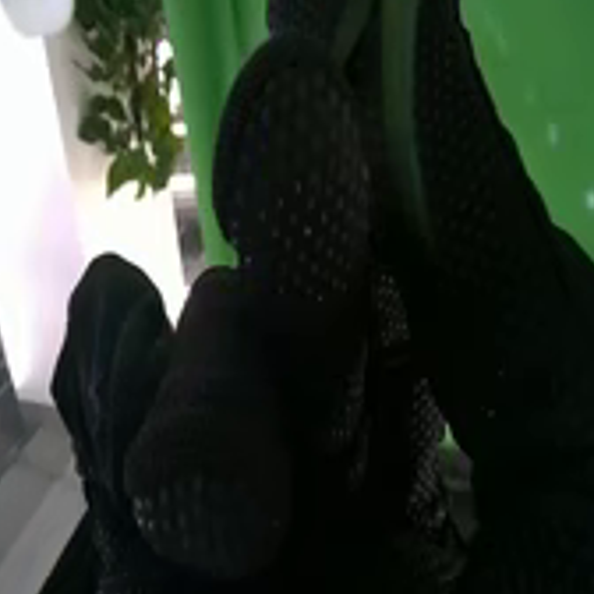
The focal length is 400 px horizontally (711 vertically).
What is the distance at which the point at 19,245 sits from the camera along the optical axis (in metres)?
2.609

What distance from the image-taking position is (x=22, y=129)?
2.372 metres

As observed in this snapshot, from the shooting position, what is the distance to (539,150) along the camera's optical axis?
1.038 metres

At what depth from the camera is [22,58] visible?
7.393 ft

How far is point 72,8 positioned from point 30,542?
1.996 m

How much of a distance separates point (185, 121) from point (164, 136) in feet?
4.639

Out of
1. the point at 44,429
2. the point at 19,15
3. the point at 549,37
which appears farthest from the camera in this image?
the point at 44,429

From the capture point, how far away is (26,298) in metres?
2.713

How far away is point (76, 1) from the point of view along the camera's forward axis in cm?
230.5

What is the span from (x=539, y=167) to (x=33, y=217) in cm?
279.1

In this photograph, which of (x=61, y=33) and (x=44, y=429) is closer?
(x=61, y=33)

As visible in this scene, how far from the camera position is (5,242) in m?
2.625

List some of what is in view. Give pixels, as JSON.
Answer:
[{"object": "smooth green strip", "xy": [404, 58]}]

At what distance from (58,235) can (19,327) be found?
64.9cm

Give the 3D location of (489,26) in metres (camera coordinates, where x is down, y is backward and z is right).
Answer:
(-0.374, -1.001, 0.471)

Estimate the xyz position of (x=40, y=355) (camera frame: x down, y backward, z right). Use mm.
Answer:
(243, -2821, -1892)

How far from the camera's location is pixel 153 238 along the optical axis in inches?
119.13
